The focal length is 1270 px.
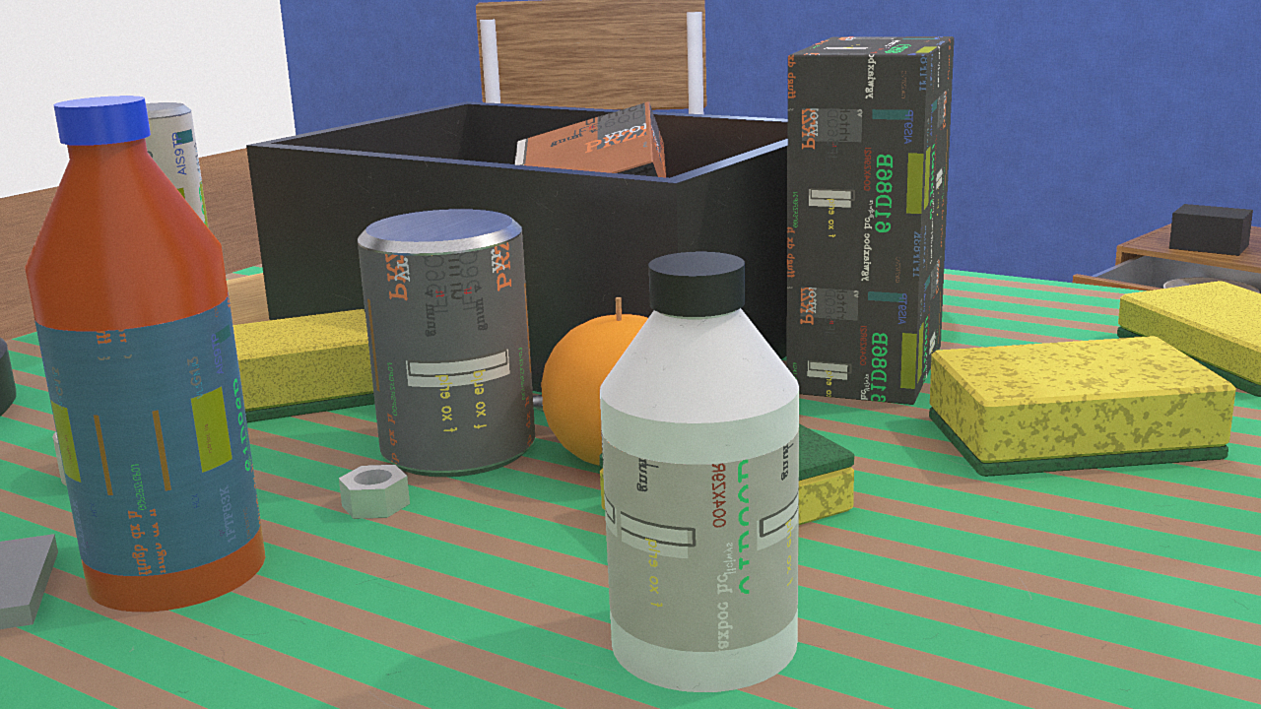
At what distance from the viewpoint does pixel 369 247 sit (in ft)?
1.823

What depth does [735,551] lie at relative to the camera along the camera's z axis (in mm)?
396

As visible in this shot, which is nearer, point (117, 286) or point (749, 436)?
point (749, 436)

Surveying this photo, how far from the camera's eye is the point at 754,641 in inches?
16.10

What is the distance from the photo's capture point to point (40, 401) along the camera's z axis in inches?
27.51

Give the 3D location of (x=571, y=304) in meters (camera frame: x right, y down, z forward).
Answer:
(-0.030, -0.025, 0.653)

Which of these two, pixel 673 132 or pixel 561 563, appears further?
pixel 673 132

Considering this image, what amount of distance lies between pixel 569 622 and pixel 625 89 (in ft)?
6.604

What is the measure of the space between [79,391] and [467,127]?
49.5 centimetres

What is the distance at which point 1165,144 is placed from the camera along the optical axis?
2912 millimetres

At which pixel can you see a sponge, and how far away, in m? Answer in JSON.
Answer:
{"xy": [1079, 406], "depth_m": 0.553}

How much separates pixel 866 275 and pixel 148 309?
1.126 ft

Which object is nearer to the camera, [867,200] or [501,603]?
[501,603]

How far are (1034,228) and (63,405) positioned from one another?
3.025 metres

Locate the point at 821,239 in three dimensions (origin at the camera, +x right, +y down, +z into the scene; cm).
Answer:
(9.5, -5.7, 63.5)

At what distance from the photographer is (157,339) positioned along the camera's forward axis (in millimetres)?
445

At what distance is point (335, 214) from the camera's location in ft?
2.400

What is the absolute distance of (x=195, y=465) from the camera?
1.523 feet

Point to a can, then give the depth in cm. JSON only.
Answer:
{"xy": [448, 340], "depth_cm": 55.6}
